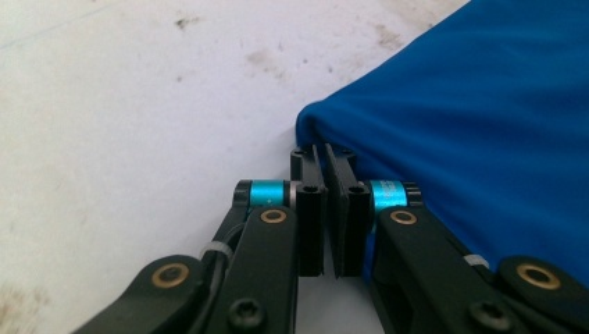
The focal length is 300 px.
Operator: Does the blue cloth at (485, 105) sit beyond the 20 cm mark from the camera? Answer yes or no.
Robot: no
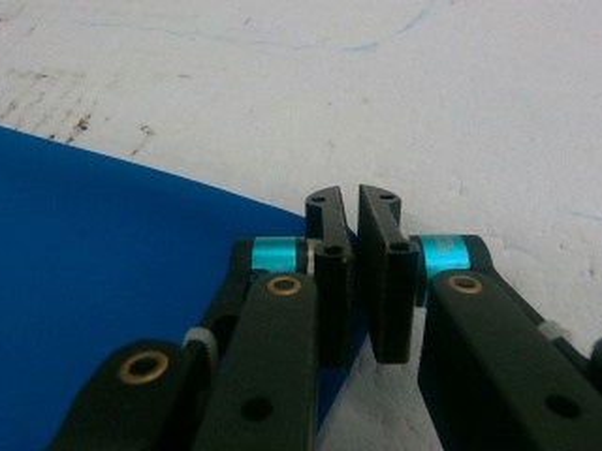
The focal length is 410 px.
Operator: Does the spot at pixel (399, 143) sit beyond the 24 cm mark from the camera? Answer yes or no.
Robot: no
